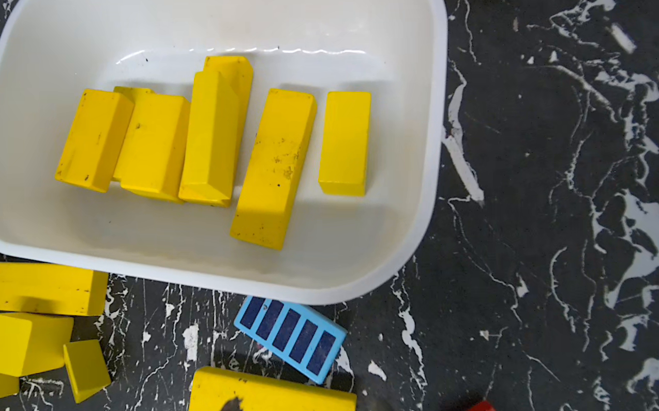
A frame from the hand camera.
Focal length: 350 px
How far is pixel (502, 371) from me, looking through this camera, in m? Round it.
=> 0.18 meters
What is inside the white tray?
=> Yellow blocks
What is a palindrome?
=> A palindrome is a word or phrase that reads the same forwards and backwards, such as "level".
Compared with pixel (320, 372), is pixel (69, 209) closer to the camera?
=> no
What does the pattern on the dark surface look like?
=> It is black with irregular white veins, like marble.
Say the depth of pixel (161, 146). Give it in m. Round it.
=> 0.20 meters
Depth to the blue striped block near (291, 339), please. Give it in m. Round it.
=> 0.19 meters
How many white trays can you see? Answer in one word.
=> One
